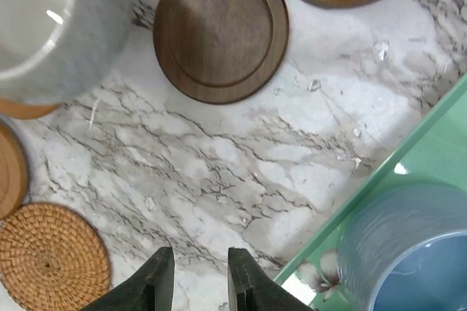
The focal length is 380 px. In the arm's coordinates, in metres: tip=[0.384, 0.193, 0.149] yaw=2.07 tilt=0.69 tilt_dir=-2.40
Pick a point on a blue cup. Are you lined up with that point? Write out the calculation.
Blue cup: at (429, 236)
Spot straight below the gripper: (241, 194)
Error right in the picture ≈ 0.098 m
Error up in the picture ≈ -0.001 m
Picture right, in the arm's axes = (cos(yaw), sin(yaw)) = (cos(2.07), sin(2.07)) = (-0.479, 0.878)
Picture up, in the arm's axes = (-sin(yaw), cos(yaw)) = (-0.878, -0.479)
Move = error right × picture right + error up × picture up = 0.098 × (-0.479, 0.878) + (-0.001) × (-0.878, -0.479) = (-0.046, 0.087) m
Goal = tip + move = (0.384, 0.193) + (-0.046, 0.087) = (0.338, 0.280) m
Distance to move = √((-0.046)² + 0.087²) = 0.098 m
Lined up (within 0.02 m)? 0.098 ≥ 0.02, so no
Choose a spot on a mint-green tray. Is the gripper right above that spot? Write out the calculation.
Mint-green tray: at (454, 148)
Spot straight below the gripper: (241, 194)
Error right in the picture ≈ 0.136 m
Error up in the picture ≈ 0.035 m
Picture right, in the arm's axes = (cos(yaw), sin(yaw)) = (cos(2.07), sin(2.07)) = (-0.479, 0.878)
Picture up, in the arm's axes = (-sin(yaw), cos(yaw)) = (-0.878, -0.479)
Move = error right × picture right + error up × picture up = 0.136 × (-0.479, 0.878) + 0.035 × (-0.878, -0.479) = (-0.096, 0.103) m
Goal = tip + move = (0.384, 0.193) + (-0.096, 0.103) = (0.288, 0.296) m
Distance to move = √((-0.096)² + 0.103²) = 0.141 m
Lined up (within 0.02 m)? 0.141 ≥ 0.02, so no
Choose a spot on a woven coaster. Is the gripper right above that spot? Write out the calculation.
Woven coaster: at (53, 263)
Spot straight below the gripper: (241, 194)
Error right in the picture ≈ -0.158 m
Error up in the picture ≈ -0.063 m
Picture right, in the arm's axes = (cos(yaw), sin(yaw)) = (cos(2.07), sin(2.07)) = (-0.479, 0.878)
Picture up, in the arm's axes = (-sin(yaw), cos(yaw)) = (-0.878, -0.479)
Move = error right × picture right + error up × picture up = -0.158 × (-0.479, 0.878) + (-0.063) × (-0.878, -0.479) = (0.131, -0.109) m
Goal = tip + move = (0.384, 0.193) + (0.131, -0.109) = (0.515, 0.084) m
Distance to move = √(0.131² + (-0.109)²) = 0.170 m
Lined up (within 0.02 m)? 0.170 ≥ 0.02, so no
